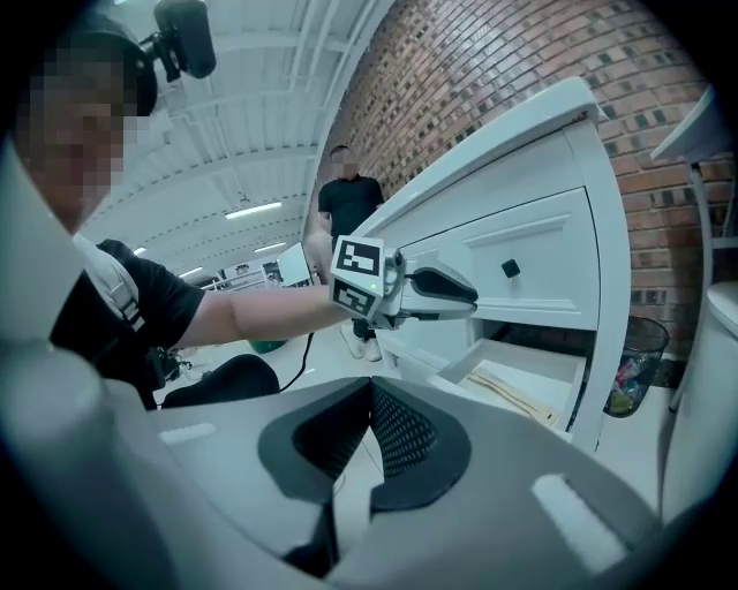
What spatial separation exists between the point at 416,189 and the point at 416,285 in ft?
0.94

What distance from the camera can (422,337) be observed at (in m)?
0.62

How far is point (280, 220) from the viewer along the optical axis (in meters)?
4.37

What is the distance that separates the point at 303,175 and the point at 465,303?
13.310ft

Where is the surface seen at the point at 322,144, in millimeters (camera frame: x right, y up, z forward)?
(-763, 2337, 2200)

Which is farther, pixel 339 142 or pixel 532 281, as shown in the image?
pixel 339 142

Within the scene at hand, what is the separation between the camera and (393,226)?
570 millimetres

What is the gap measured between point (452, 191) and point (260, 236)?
563.2cm

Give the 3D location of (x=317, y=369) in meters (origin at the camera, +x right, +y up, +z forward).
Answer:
(-0.441, -0.636, 1.347)

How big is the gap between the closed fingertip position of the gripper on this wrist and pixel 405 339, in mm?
670

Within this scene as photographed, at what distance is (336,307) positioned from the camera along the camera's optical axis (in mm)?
281

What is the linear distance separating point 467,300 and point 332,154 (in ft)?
4.79

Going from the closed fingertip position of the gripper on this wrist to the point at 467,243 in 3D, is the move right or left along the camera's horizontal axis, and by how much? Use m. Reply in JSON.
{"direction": "right", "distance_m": 0.224}

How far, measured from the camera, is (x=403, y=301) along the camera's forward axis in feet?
0.73

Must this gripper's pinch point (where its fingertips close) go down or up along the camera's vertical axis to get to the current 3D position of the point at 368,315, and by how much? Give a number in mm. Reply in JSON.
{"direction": "up", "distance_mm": 24}

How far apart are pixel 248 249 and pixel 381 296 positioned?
5.90 m

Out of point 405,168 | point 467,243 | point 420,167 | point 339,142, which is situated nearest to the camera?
point 467,243

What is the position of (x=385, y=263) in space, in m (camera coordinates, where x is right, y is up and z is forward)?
(0.020, 0.039, 0.227)

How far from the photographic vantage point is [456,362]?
38.1 cm

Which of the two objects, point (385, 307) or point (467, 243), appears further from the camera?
point (467, 243)

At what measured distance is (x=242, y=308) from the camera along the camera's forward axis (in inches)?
10.66

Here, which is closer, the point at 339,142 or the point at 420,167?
the point at 420,167

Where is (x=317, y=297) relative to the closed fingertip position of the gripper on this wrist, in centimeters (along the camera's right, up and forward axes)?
(-8.1, 4.5, 17.3)

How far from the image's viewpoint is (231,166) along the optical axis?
6.757 feet

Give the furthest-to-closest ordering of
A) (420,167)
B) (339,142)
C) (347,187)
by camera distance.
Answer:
(339,142) > (347,187) > (420,167)

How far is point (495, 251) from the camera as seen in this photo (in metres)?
0.30

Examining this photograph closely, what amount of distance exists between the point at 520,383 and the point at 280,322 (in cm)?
50.4
